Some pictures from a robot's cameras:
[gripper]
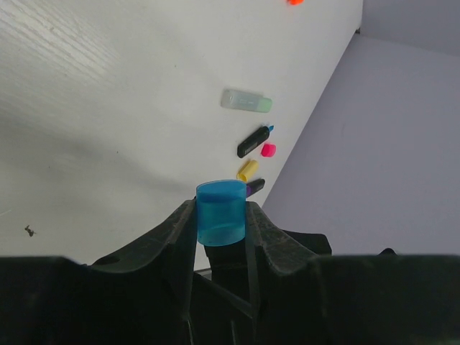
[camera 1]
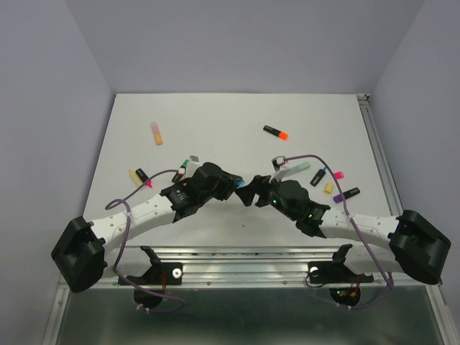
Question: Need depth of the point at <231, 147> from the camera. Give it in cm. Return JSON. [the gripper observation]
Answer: {"estimate_cm": 43.1}

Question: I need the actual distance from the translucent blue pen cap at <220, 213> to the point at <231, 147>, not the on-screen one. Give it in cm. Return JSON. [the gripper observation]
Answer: {"estimate_cm": 29.9}

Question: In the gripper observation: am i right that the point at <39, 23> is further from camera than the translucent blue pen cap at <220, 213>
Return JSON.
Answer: {"estimate": true}

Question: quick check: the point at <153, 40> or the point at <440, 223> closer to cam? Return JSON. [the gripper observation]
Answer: {"estimate": "point at <153, 40>"}

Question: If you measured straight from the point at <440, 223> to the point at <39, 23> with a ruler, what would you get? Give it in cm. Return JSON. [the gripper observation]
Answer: {"estimate_cm": 75.1}

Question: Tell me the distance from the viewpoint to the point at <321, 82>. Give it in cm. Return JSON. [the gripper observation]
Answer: {"estimate_cm": 65.6}

